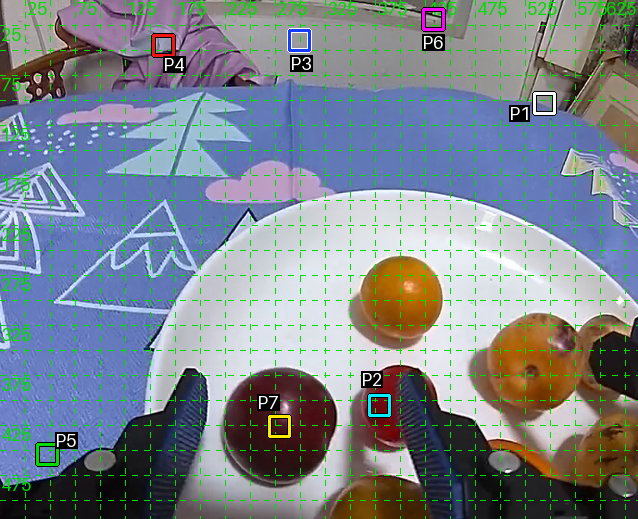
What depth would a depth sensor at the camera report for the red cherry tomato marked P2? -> 14.5 cm
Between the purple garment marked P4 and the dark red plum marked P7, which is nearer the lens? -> The dark red plum
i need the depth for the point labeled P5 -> 13.5 cm
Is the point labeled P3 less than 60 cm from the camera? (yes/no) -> No
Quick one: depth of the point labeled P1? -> 133.0 cm
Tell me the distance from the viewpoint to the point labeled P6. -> 117.6 cm
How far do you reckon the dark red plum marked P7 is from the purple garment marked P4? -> 87.2 cm
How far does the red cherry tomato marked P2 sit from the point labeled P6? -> 136.1 cm
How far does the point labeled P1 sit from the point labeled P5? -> 165.4 cm
